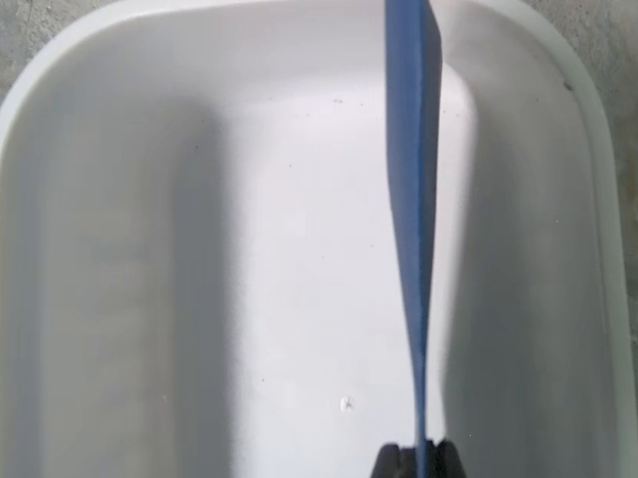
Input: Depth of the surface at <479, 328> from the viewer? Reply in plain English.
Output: The z-distance from the camera to the surface at <479, 328> is 18.2 cm.
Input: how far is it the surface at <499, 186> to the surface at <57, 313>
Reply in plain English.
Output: The 3D distance between the surface at <499, 186> and the surface at <57, 313> comes to 14.1 cm.
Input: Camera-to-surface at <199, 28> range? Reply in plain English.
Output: The surface at <199, 28> appears at a camera distance of 14.5 cm.
